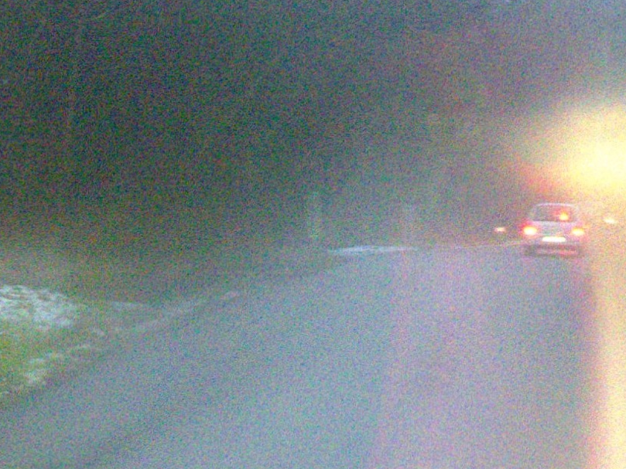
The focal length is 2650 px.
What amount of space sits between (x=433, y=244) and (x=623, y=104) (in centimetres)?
6095

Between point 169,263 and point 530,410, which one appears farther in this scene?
point 169,263

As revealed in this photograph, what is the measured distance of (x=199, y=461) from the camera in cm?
1492

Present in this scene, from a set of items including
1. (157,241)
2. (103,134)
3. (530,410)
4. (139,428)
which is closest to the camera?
(139,428)

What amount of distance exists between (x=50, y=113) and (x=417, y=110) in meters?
41.7

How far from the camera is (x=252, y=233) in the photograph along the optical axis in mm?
54907

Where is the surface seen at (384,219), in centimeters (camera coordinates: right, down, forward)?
(197, -42, 7309)

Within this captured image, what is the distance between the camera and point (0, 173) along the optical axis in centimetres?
3122

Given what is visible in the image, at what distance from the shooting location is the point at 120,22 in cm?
3577

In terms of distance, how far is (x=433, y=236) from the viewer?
74054mm

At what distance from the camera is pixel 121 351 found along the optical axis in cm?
2382

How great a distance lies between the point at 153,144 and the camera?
41875 mm

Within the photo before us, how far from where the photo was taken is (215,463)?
48.4 ft

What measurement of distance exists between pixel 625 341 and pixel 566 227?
5637 centimetres

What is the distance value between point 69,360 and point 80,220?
43.4ft

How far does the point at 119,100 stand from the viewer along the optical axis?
1517 inches

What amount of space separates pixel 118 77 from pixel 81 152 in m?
2.43

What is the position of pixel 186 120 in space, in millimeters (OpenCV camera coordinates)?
(-2217, -1975, 46452)

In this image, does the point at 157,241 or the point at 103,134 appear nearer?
the point at 103,134

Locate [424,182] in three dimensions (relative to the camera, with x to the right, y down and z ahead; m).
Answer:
(3.26, -1.51, 77.55)

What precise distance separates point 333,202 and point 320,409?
2130 inches

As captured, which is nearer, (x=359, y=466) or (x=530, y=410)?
(x=359, y=466)

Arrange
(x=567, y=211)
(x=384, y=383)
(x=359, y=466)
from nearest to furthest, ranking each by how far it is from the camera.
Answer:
(x=359, y=466) < (x=384, y=383) < (x=567, y=211)
